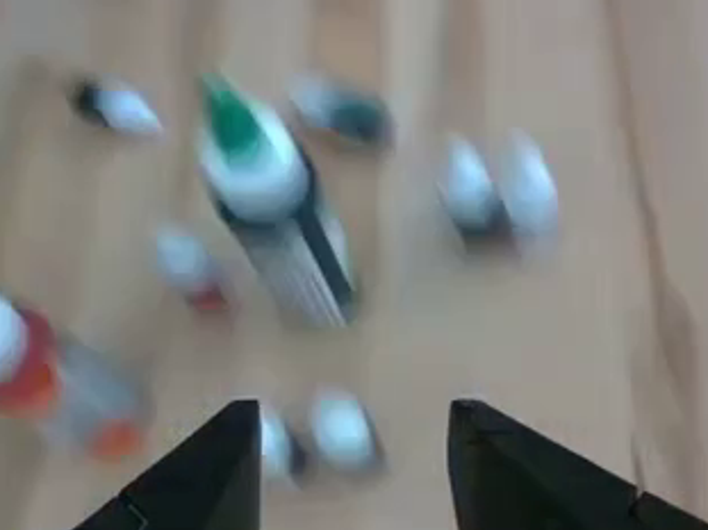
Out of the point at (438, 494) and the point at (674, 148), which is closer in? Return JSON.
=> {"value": "point at (438, 494)"}
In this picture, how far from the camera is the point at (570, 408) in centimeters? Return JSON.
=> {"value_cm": 25.8}
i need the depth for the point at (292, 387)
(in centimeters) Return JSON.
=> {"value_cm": 28.1}
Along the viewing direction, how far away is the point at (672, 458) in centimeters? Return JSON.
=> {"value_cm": 24.4}
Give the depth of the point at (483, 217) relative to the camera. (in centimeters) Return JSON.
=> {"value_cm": 27.4}
